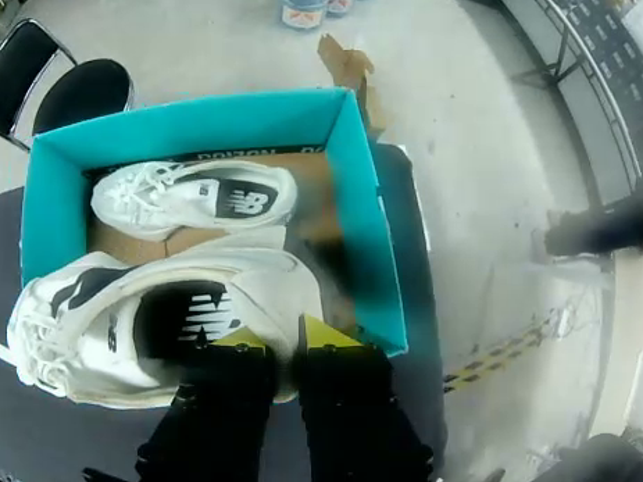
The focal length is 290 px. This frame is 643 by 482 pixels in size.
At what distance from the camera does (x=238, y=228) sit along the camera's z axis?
0.319 metres

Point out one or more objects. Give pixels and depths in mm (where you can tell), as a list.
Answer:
- shoebox (365, 236): 327 mm
- shoe (107, 332)

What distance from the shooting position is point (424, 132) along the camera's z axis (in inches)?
54.52

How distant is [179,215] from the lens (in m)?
0.292

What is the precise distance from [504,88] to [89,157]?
7.626 ft

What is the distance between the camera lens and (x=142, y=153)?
1.099ft

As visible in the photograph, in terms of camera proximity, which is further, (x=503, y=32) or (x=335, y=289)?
(x=503, y=32)

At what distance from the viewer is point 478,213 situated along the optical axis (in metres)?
1.386

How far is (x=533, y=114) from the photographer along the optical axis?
5.347ft

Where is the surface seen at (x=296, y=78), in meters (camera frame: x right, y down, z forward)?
(-0.112, -0.808, 1.299)

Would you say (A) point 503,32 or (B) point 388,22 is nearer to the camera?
(B) point 388,22

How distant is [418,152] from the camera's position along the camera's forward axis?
1.360m

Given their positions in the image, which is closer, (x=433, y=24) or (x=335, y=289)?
(x=335, y=289)

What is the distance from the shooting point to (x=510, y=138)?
152.3 centimetres

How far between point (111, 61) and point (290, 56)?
3.216 feet

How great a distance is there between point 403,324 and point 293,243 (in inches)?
7.82

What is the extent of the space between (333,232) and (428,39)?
72.87 inches

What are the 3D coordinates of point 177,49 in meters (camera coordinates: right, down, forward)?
(-0.784, -1.052, 1.220)
